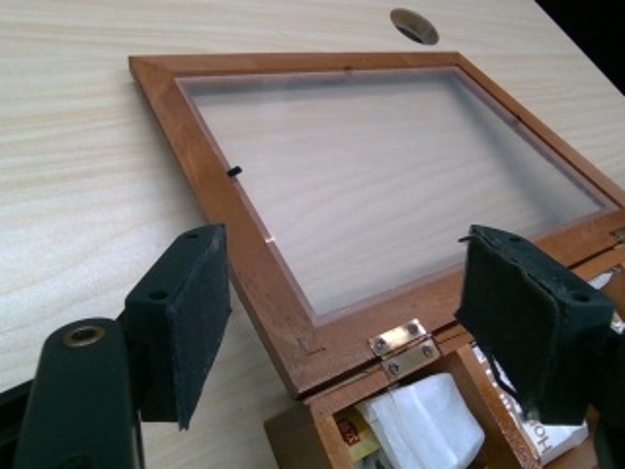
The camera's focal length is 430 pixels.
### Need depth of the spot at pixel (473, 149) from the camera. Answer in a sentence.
The spot at pixel (473, 149) sits 31.4 centimeters from the camera.

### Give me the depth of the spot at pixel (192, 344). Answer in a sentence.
Looking through the camera, the spot at pixel (192, 344) is about 7.7 centimeters away.

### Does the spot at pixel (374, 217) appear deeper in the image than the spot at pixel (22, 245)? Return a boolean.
True

